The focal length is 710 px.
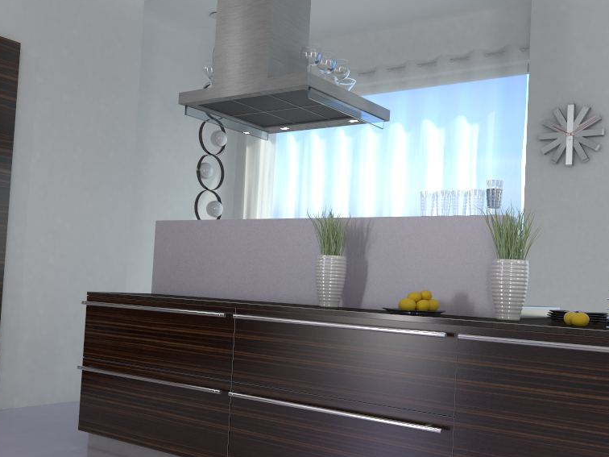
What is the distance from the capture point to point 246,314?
327 cm

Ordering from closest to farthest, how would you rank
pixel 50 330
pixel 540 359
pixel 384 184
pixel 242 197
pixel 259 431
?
pixel 540 359 → pixel 259 431 → pixel 50 330 → pixel 384 184 → pixel 242 197

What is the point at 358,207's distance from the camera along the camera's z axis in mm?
7032

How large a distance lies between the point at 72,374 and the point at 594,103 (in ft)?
14.9

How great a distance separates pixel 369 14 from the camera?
6709 millimetres

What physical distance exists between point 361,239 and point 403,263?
0.26 m

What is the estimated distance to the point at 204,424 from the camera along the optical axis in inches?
132

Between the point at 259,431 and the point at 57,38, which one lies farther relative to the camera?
the point at 57,38

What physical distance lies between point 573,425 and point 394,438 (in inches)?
27.1

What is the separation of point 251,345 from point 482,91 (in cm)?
400

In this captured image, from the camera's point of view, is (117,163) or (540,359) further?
(117,163)

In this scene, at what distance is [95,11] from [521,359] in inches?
171

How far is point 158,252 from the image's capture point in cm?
433

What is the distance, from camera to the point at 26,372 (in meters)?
4.97

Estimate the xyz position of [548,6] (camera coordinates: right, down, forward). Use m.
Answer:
(2.03, -1.84, 6.02)

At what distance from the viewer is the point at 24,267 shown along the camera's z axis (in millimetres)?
4970

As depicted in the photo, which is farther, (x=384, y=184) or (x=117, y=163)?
(x=384, y=184)

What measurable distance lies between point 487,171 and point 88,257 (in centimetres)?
344

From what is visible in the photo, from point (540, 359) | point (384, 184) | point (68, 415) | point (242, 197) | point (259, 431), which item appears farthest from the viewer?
point (242, 197)

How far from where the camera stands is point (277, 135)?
7645 mm

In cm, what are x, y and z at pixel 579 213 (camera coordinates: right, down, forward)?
(219, -12, 570)

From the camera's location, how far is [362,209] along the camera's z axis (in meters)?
7.01

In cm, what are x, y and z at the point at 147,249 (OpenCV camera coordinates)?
(-154, 21, 702)
